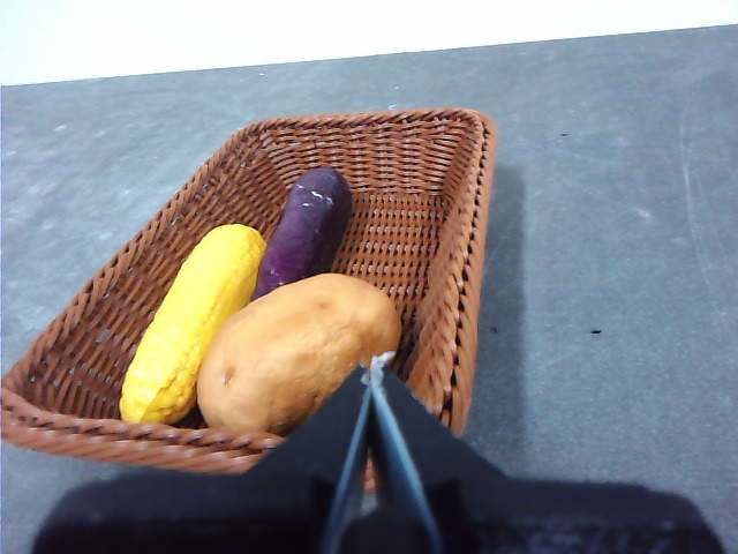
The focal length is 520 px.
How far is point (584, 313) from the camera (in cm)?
28.8
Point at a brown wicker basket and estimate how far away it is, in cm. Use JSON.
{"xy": [416, 166], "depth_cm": 38.4}
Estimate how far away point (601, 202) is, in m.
0.367
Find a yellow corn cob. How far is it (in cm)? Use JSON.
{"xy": [213, 285], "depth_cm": 26.8}
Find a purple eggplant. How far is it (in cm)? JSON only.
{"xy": [303, 245], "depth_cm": 29.6}
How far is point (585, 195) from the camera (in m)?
0.378
